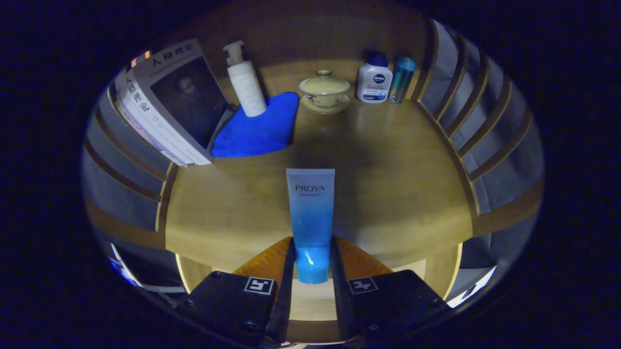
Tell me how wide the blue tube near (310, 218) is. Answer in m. Roughly 0.033 meters.
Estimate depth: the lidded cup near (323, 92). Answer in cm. Its depth is about 19.8 centimeters.
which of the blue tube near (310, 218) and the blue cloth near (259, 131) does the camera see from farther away It would be the blue cloth.
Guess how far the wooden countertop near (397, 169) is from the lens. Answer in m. Close to 0.194 meters.
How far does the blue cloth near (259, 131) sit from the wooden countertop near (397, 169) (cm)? Estimated: 21.5 centimeters.
